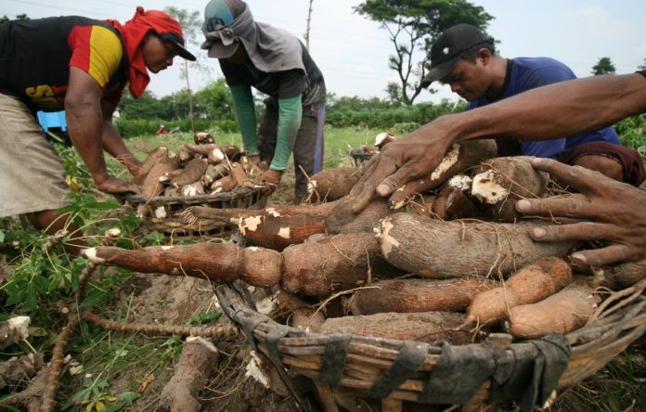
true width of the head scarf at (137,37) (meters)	0.32
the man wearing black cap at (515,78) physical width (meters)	0.37
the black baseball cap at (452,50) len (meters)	0.28
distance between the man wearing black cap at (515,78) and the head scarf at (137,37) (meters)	1.38
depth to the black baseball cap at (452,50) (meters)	1.56
